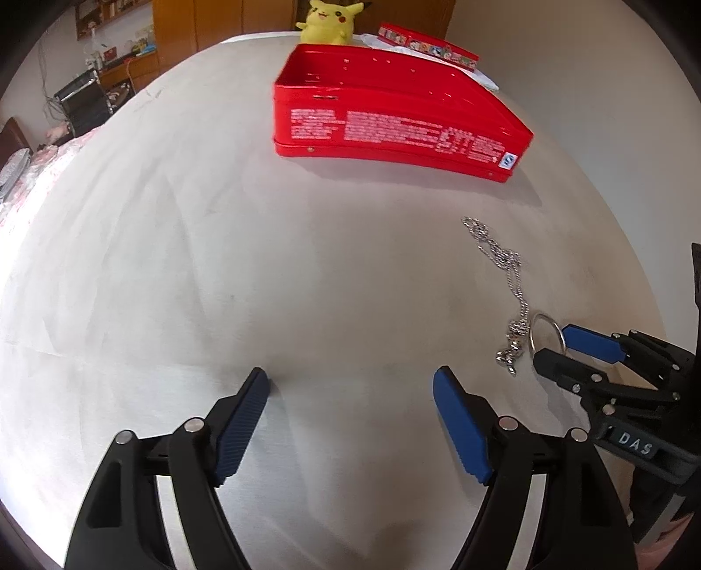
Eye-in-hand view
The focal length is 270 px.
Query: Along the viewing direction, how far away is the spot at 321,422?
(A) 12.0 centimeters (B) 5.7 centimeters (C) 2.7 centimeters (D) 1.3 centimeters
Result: (A)
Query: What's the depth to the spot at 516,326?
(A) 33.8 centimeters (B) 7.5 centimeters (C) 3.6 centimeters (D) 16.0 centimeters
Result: (D)
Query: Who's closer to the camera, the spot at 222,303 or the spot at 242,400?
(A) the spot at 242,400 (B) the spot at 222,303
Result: (A)
